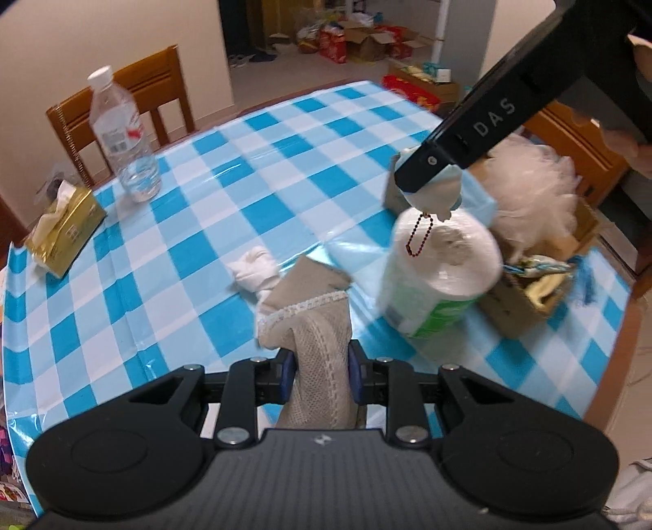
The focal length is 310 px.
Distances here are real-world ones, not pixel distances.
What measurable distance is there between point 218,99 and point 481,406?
219.5 centimetres

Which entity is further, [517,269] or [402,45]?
[402,45]

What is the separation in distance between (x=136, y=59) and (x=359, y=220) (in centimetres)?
177.3

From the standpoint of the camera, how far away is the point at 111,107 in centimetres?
26.1

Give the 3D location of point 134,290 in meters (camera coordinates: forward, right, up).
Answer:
(0.317, -0.228, -0.021)

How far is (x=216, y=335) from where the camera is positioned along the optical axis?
29.2 cm

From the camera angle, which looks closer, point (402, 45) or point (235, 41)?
point (402, 45)

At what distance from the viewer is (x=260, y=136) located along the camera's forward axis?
1.558ft

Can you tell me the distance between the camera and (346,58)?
251.2 cm

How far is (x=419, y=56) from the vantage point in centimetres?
264.5

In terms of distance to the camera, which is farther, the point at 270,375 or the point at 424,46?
the point at 424,46

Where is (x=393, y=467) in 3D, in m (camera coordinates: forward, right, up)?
(0.048, 0.013, -0.037)

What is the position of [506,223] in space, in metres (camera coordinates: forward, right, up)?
(0.285, 0.199, 0.054)

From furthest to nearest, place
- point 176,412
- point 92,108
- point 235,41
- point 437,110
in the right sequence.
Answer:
point 235,41
point 437,110
point 92,108
point 176,412

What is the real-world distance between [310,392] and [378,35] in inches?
128.32

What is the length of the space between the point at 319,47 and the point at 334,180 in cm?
313.3

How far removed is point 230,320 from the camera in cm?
30.1

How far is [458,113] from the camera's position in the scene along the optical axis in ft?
0.297

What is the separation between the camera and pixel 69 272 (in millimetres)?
328

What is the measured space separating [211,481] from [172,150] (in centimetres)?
55.1

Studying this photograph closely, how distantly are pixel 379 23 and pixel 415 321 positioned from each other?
14.506 feet

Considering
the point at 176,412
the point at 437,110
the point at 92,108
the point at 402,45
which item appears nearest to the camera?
the point at 176,412

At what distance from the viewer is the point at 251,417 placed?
65mm
